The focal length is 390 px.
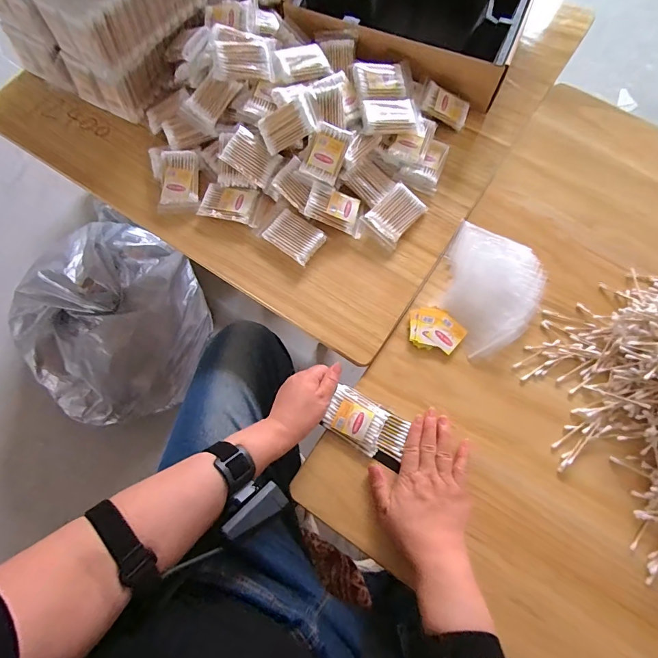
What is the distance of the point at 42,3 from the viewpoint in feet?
1.735

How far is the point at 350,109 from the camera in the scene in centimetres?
57.9

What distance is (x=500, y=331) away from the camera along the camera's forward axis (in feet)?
1.693

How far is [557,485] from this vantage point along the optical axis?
47.7cm

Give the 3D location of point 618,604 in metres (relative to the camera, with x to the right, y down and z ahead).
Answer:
(0.337, 0.320, 0.451)

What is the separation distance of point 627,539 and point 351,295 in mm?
448

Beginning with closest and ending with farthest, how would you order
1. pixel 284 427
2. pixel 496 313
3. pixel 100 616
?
pixel 100 616, pixel 284 427, pixel 496 313

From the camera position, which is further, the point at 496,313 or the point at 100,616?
the point at 496,313

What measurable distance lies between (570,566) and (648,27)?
1898 mm

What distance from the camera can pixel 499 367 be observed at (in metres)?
0.520

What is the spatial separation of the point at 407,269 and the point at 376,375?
0.161 meters

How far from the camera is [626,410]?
1.615 ft

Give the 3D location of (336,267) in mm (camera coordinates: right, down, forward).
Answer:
(11, -87, 554)

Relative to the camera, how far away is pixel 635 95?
4.398ft

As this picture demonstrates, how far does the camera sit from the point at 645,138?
63.1 cm

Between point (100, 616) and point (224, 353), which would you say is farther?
point (224, 353)

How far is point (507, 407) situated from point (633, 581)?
0.763 feet

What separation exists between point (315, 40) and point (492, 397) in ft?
1.948

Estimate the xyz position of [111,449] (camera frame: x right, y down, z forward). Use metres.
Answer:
(-0.608, 0.337, 1.082)

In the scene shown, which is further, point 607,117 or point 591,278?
point 607,117

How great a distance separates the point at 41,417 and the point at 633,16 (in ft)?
7.859

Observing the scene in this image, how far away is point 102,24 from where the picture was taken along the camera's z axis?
52.2 centimetres

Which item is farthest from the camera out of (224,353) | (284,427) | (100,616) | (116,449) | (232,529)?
(116,449)
